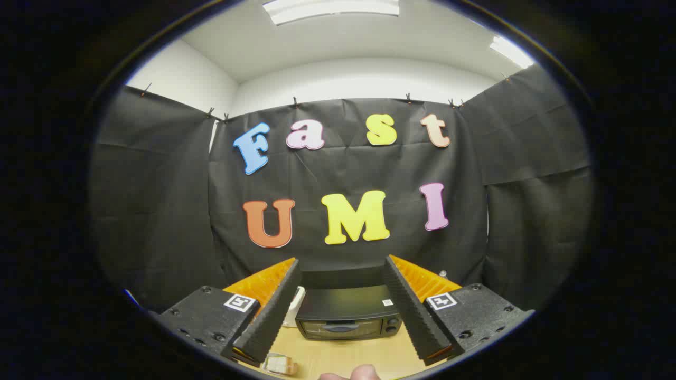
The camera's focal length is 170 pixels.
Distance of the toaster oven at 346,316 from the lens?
420 millimeters
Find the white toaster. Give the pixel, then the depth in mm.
not found
